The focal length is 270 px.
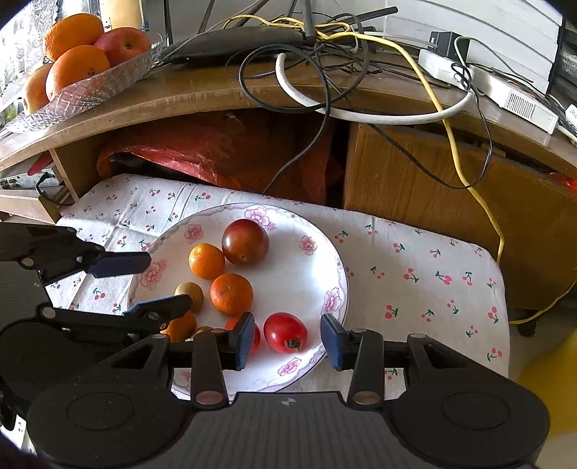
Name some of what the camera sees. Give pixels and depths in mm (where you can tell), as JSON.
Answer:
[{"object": "floral plate", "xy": [337, 289], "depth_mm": 204}, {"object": "dark red-brown tomato", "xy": [245, 242], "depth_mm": 223}, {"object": "dull yellow-green small fruit", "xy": [189, 290]}, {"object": "cloth", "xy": [426, 274], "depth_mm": 234}]

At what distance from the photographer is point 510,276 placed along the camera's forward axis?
10.97 inches

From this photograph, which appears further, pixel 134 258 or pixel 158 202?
pixel 158 202

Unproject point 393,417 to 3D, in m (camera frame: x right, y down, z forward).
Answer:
(0.022, 0.034, 0.045)

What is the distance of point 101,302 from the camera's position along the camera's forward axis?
224mm

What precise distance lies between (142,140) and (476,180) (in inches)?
16.20

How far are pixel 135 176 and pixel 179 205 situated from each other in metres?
0.127

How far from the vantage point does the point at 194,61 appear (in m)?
0.256

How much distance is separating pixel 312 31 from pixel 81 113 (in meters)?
0.303

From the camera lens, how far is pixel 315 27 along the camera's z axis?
0.259 m

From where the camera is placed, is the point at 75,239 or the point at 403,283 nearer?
the point at 75,239

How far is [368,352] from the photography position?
3.23 inches

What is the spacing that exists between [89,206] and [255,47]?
0.310 m

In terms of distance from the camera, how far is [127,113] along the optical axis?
7.71 inches

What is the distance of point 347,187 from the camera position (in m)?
0.272

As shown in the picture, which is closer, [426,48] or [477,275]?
[477,275]

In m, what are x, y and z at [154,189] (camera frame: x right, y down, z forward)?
(-0.179, -0.085, 0.314)

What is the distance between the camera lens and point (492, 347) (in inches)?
7.20
